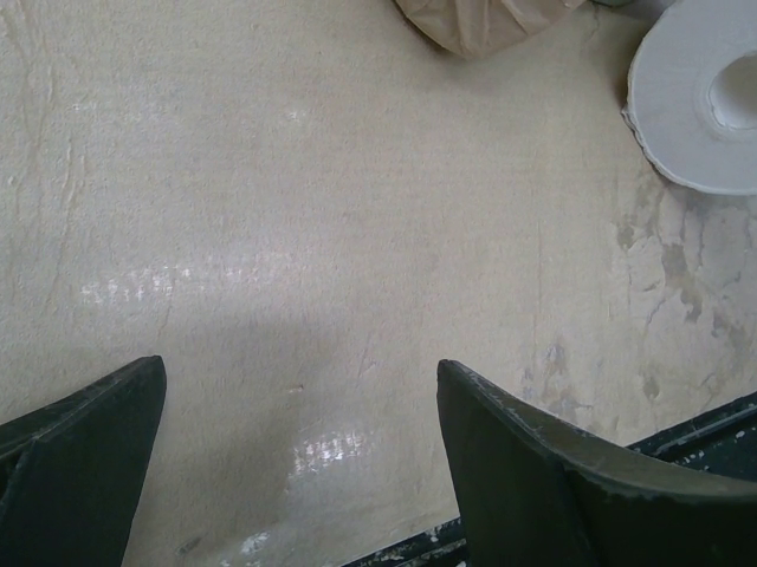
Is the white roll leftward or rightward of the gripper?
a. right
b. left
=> a
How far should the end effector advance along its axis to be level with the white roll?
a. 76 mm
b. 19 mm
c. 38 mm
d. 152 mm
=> d
